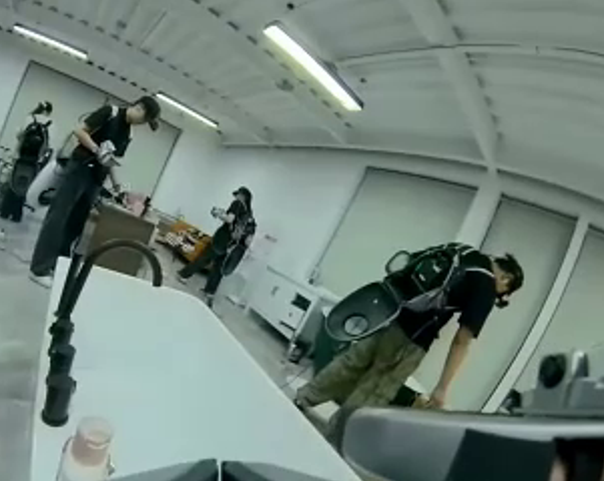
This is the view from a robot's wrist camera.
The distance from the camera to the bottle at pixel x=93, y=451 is 15.8 centimetres.
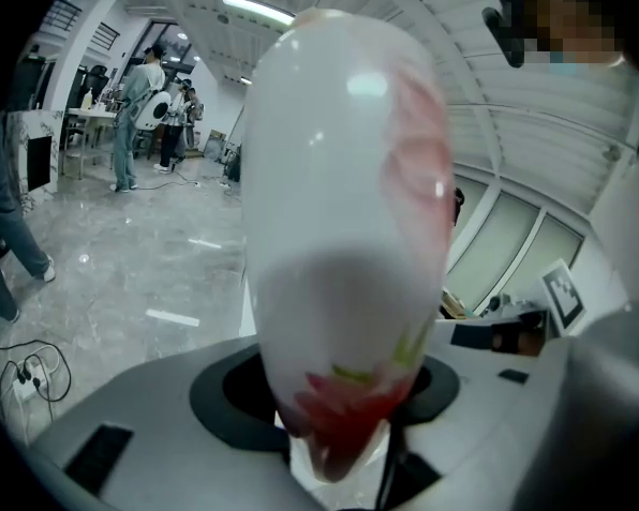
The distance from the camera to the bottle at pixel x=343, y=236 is 5.5 centimetres.
